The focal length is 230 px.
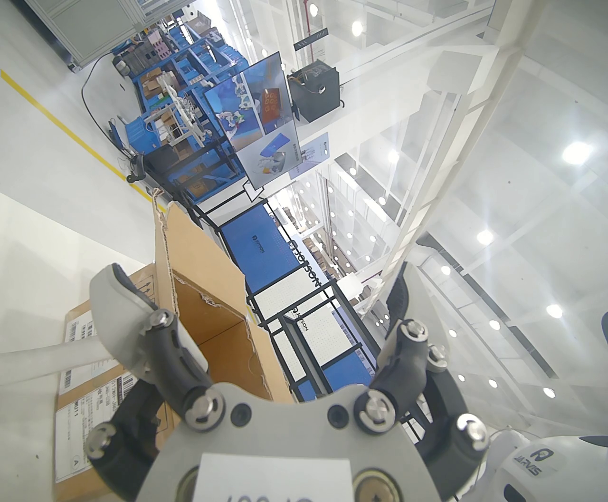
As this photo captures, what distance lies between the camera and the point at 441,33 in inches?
116.77

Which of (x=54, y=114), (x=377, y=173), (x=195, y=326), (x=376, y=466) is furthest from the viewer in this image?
(x=377, y=173)

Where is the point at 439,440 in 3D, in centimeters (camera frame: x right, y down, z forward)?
(4.7, 5.8, 6.7)

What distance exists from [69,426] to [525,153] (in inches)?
205.53

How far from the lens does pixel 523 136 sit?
10.553 feet

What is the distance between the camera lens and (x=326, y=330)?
266.4cm

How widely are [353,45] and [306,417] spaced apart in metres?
6.808

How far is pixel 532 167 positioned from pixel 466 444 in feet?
16.344

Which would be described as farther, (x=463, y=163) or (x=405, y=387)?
(x=463, y=163)

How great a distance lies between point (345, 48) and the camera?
16.220 feet

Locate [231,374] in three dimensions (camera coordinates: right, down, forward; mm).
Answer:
(-126, 256, 482)

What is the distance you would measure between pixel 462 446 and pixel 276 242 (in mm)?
3616

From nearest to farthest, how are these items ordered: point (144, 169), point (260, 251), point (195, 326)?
point (195, 326), point (144, 169), point (260, 251)

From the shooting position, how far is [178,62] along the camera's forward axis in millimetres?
4307

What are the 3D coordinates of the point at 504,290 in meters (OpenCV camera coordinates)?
(4.558, 0.739, 4.593)

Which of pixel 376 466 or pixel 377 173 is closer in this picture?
pixel 376 466

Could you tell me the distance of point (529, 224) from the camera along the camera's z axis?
11.531 feet

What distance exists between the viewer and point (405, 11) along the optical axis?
3.487 meters

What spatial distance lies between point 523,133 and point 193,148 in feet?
16.170

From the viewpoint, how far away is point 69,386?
0.271 meters

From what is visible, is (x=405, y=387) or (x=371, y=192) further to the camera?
(x=371, y=192)

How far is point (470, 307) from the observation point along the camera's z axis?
17.936 ft

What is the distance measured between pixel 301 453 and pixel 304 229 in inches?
314.41
